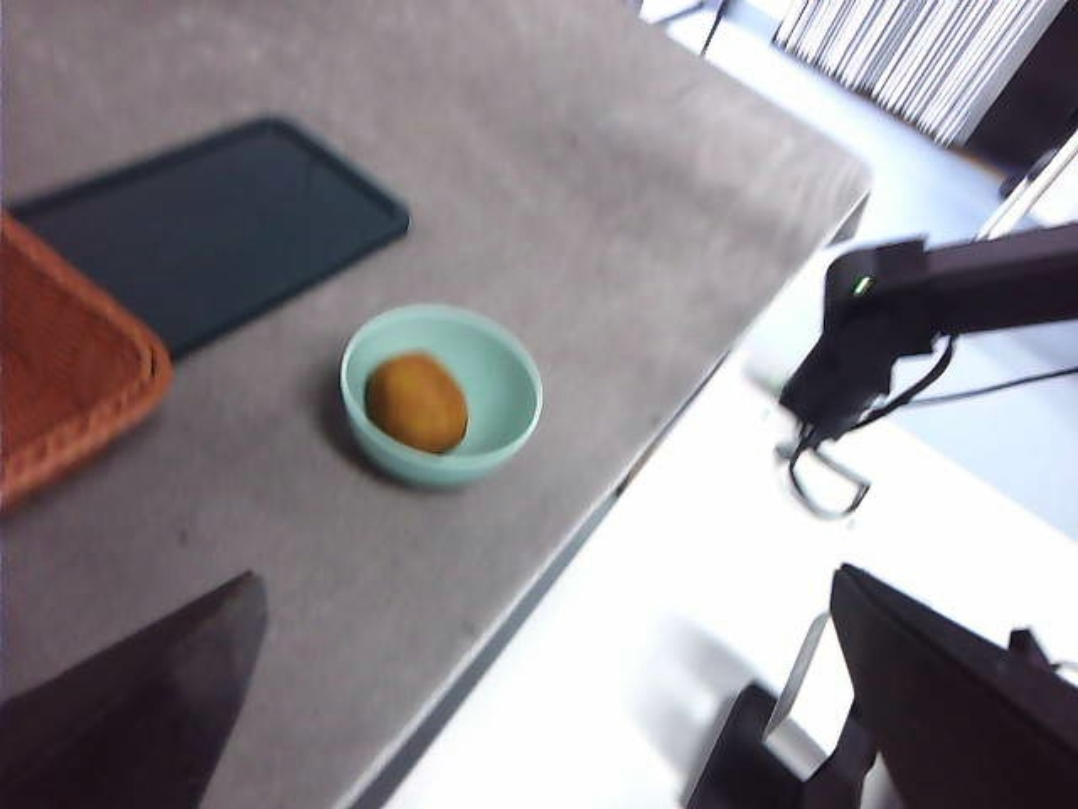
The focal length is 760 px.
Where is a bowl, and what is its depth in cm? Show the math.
Pixel: (496, 371)
Edge pixels: (349, 416), (536, 369)
Span in the image = sqrt((536 - 349)^2 + (416 - 369)^2) = 193 px
Physical span: about 12.1 cm
Depth = focal length * physical span / span in the image = 760 * 12.1 / 193 = 47.6 cm
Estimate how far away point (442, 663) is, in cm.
40.3
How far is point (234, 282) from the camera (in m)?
0.524
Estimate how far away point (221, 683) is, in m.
0.108
